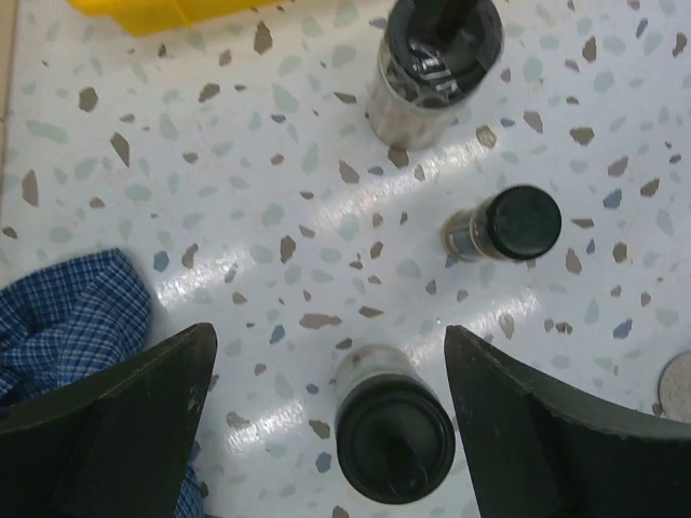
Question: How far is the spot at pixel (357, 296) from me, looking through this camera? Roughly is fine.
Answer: The camera is 32 centimeters from the spot at pixel (357, 296).

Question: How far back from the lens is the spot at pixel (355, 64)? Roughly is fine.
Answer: The depth is 32 centimeters.

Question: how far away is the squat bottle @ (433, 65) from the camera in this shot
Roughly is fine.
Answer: Its depth is about 22 centimeters.

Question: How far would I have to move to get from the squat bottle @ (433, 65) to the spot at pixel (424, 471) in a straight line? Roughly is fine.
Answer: 20 centimeters or so.

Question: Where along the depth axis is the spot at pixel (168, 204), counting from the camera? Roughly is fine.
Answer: It's about 32 centimeters away.

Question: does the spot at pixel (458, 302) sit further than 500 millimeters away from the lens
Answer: No

